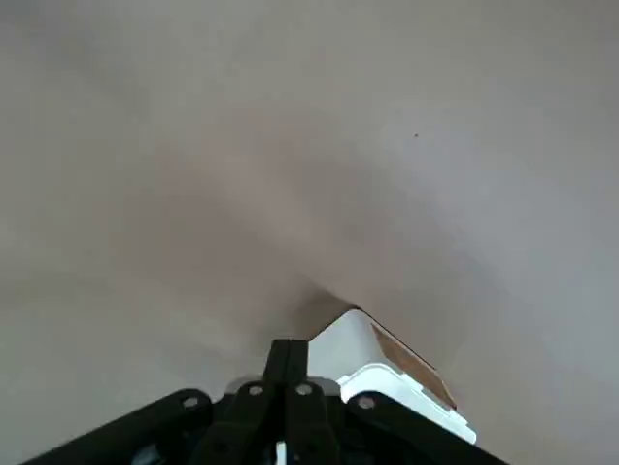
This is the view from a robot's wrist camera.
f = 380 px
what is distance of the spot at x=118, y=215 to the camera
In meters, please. approximately 0.399 meters
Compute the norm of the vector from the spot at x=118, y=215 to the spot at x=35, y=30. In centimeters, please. approximately 17.4 centimeters
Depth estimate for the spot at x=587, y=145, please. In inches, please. approximately 16.2 inches
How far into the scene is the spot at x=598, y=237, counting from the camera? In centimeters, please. approximately 46.9 centimeters
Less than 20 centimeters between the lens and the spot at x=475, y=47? no
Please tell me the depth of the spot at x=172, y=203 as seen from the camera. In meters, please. approximately 0.399 meters
